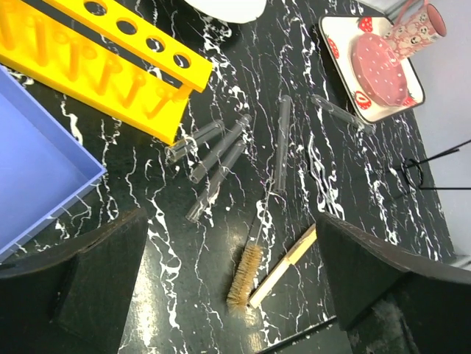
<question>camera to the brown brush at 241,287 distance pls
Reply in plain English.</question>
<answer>Somewhere near 371 mm.</answer>
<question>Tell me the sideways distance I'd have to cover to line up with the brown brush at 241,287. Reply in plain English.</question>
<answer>Something like 7 mm to the right.</answer>
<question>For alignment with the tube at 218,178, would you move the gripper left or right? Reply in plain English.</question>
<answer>The answer is left.</answer>
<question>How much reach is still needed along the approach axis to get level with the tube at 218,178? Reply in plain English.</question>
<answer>It's 186 mm.</answer>
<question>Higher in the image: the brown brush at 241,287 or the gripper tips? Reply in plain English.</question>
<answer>In the image, the gripper tips appear higher than the brown brush at 241,287.</answer>
